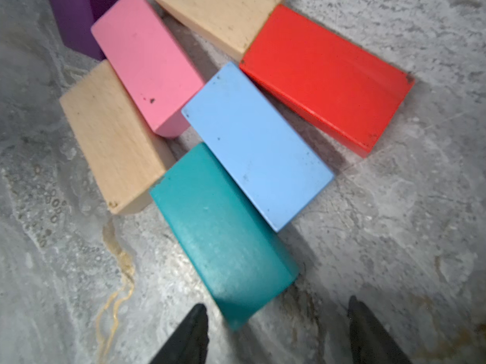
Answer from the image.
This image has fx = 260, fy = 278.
1. How much lateral travel brings the tool tip in line with the teal brick located at 220,232 (centimetres)? A rough figure will do.
2 cm to the left.
2. Determine whether the pale blue brick located at 258,144 is within 2.6 cm of the end-effector fingertips.
Nope.
3. Along the tool's up/down axis, how far is the red brick located at 326,74 from the gripper's pointing line (centimetres)? A rough figure will do.
7 cm up.
4. To grab the red brick located at 326,74, do I steer left or right?
Right.
